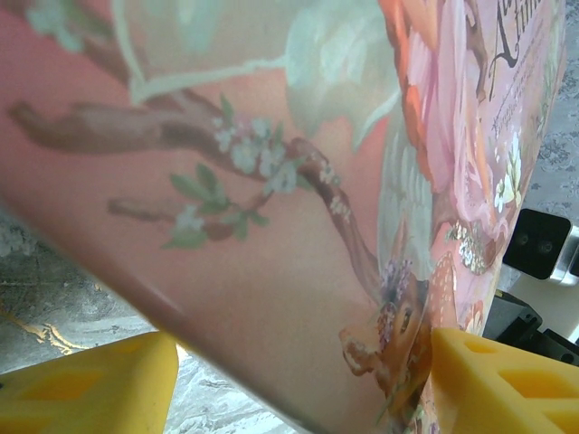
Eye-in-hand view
- From the camera's point of view, is the surface at [534, 132] more than 2 in away?
- Yes
- Could you estimate how far the surface at [500, 416] is from the camera? Tell me briefly.
- 2.4 in from the camera.
- Is the surface at [365, 89] or is the surface at [155, 372] the farther one from the camera? Tell me briefly.
- The surface at [155, 372] is more distant.
- What's the camera's distance to the surface at [384, 216]? Tell me briefly.
- It's about 2.5 in away.
- How far back from the lens is the surface at [258, 358]? Tell me briefly.
- 1.9 in or so.
- Distance of the surface at [534, 132] relative to the surface at [365, 89]? Tell me briefly.
- I get 5.5 in.
- What's the depth to the surface at [371, 184]? Tell me briefly.
- Approximately 2.4 in.
- how far apart the surface at [500, 416] and the surface at [155, 372]
Tell me briefly.
- Close to 2.8 in.
